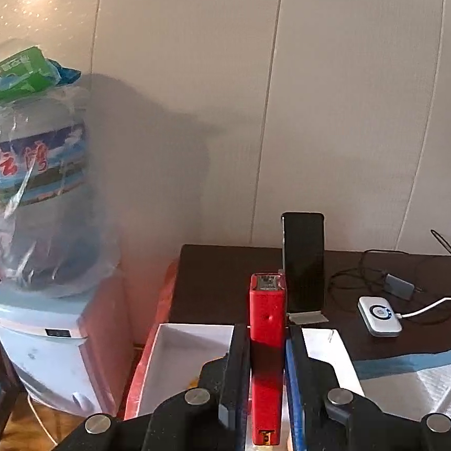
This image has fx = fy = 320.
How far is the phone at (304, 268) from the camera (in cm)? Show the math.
Physical size ~ 7.3 cm
Edges: (282, 268), (325, 268)
Size in pixels = 325 - 282 = 43 px
Distance = focal length * physical size / size in pixels = 320 * 7.3 / 43 = 54.3 cm
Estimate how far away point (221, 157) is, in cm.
66.9
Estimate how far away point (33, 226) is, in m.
0.437
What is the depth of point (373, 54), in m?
0.577
